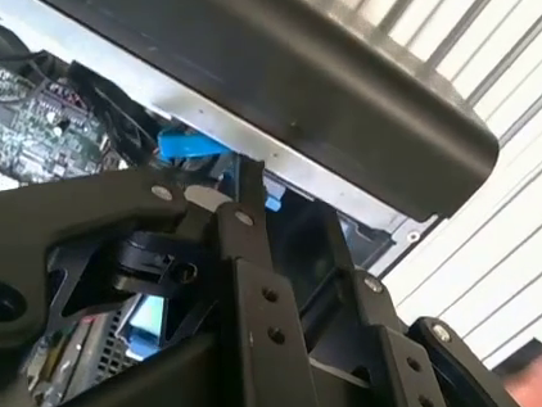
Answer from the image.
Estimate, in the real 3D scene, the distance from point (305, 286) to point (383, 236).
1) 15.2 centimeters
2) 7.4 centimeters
2) 7.4 centimeters
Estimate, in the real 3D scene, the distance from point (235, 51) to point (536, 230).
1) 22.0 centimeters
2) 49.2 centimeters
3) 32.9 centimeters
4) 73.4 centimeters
3) 32.9 centimeters
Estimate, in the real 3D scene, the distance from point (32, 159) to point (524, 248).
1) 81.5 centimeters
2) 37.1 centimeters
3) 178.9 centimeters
2) 37.1 centimeters
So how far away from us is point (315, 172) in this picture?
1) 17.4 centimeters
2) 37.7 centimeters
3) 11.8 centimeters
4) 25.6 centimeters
1) 17.4 centimeters
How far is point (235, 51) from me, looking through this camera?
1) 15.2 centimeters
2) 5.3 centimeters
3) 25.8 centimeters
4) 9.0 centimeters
1) 15.2 centimeters
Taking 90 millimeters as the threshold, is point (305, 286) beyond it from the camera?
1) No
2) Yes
2) Yes
